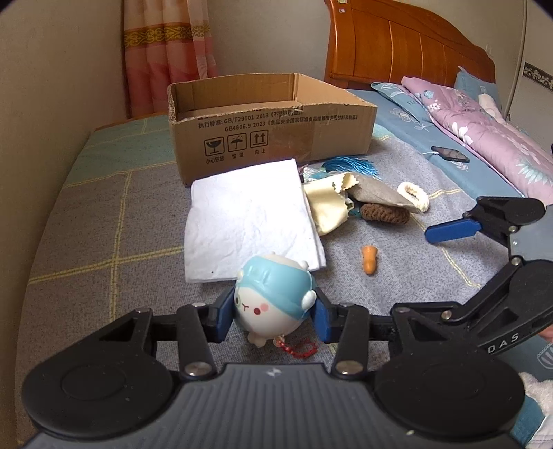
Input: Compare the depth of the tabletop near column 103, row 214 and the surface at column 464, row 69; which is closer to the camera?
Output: the tabletop near column 103, row 214
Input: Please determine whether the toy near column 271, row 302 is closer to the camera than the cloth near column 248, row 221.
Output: yep
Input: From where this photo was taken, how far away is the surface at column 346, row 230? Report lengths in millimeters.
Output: around 236 millimeters
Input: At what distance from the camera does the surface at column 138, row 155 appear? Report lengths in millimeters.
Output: around 324 millimeters
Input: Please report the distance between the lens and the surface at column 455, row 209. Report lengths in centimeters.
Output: around 27.2 centimeters
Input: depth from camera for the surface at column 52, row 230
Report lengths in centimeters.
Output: around 21.2 centimeters
